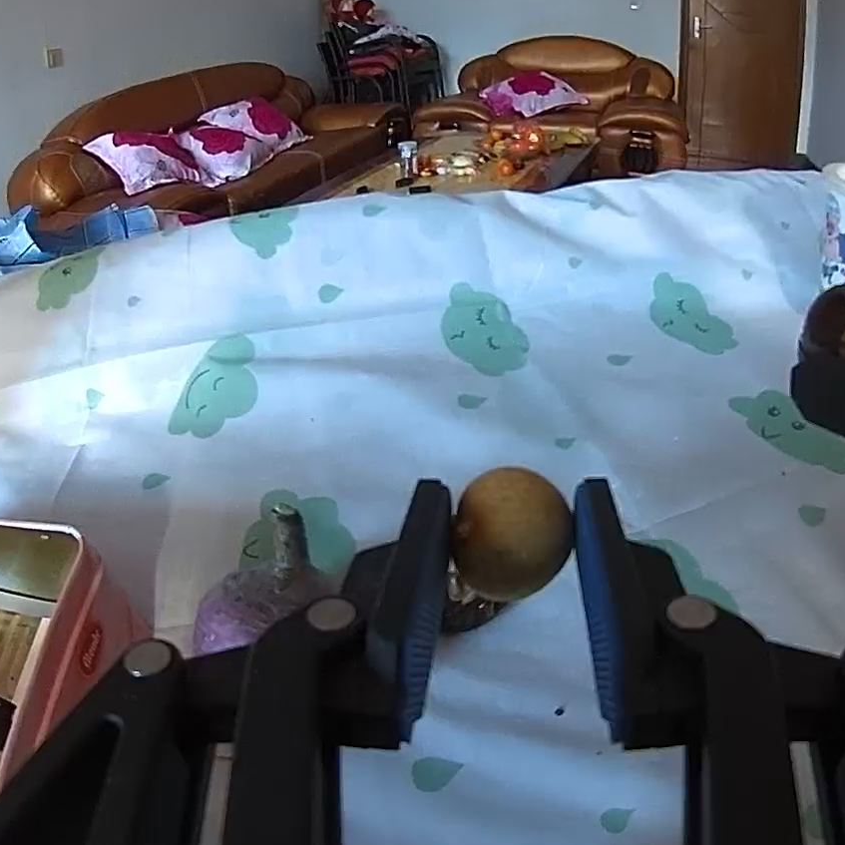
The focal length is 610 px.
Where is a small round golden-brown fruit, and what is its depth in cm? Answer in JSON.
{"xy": [515, 524], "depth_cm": 11.1}
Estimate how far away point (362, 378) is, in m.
0.290
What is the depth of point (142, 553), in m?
0.195
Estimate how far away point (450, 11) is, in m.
3.853
